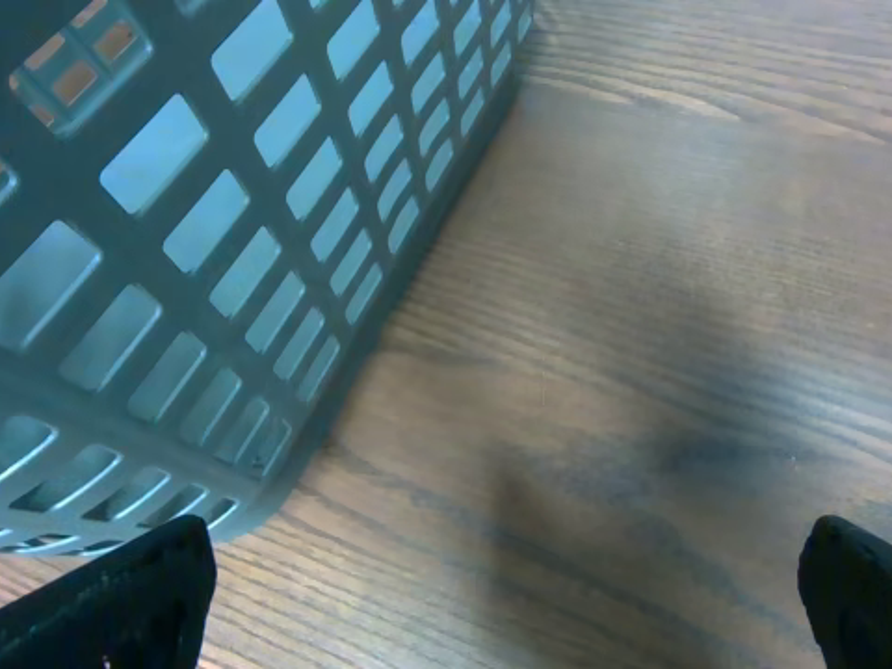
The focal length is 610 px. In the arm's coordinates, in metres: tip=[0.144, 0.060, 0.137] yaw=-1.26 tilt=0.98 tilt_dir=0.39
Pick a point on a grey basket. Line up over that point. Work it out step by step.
Grey basket: at (192, 158)
Where the gripper would land: (544, 624)
Error right in the picture ≈ -0.070 m
Error up in the picture ≈ 0.082 m
Picture right, in the arm's axes = (cos(yaw), sin(yaw)) = (cos(-1.26), sin(-1.26)) = (0.306, -0.952)
Picture up, in the arm's axes = (-sin(yaw), cos(yaw)) = (0.952, 0.306)
Move = error right × picture right + error up × picture up = -0.070 × (0.306, -0.952) + 0.082 × (0.952, 0.306) = (0.057, 0.092) m
Goal = tip + move = (0.144, 0.060) + (0.057, 0.092) = (0.201, 0.152) m
Distance to move = √(0.057² + 0.092²) = 0.108 m
Lined up before moving (within 0.02 m)? 0.108 ≥ 0.02, so no
